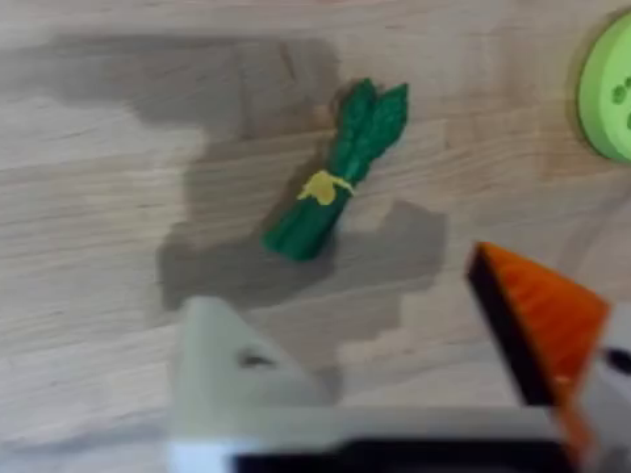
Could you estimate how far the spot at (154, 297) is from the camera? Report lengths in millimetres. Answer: ~243 millimetres.
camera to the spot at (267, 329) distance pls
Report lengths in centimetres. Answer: ~26.6 centimetres.
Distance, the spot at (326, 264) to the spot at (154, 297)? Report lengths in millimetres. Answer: ~95 millimetres.
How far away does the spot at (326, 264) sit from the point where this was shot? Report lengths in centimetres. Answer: ~26.9 centimetres.
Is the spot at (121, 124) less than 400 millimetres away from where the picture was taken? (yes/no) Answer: Yes.
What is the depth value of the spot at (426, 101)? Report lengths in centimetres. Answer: ~26.6 centimetres.
